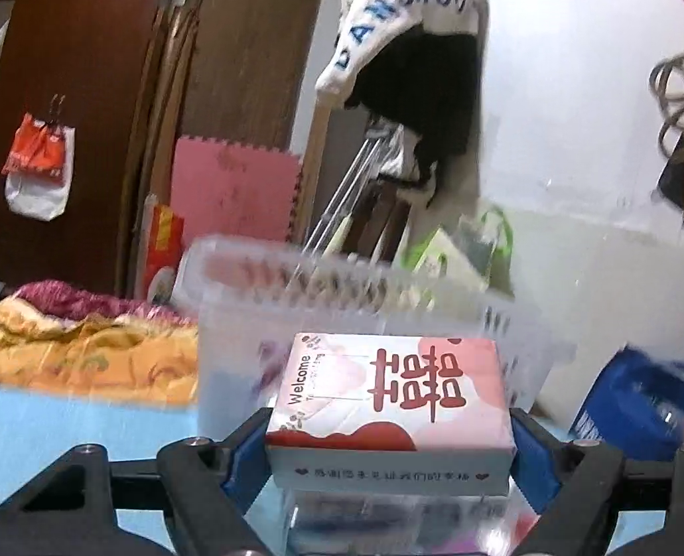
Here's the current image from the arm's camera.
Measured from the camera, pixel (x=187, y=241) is 2682 millimeters away.
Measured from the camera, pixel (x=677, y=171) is 533 millimeters away.
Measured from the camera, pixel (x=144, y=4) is 1948 millimeters away.
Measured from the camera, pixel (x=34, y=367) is 843 millimeters away.
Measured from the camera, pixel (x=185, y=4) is 2427 millimeters away.
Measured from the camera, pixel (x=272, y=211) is 2831 millimeters away.
